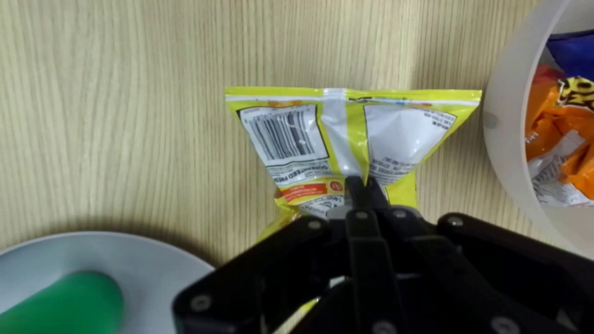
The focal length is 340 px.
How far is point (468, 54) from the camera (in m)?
0.261
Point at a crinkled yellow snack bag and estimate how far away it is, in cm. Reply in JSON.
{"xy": [331, 133], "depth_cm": 15.8}
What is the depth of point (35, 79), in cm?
23.1
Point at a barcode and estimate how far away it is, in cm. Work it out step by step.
Position in the image: (281, 136)
Opposite edges: (256, 139), (306, 131)
Size in the image = √((306 - 256)² + (139 - 131)²) = 51 px
True size ≈ 2.5 cm
Distance from the camera = focal length · true size / size in the image = 340 · 2.5 / 51 = 16.7 cm
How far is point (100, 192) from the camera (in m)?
0.251
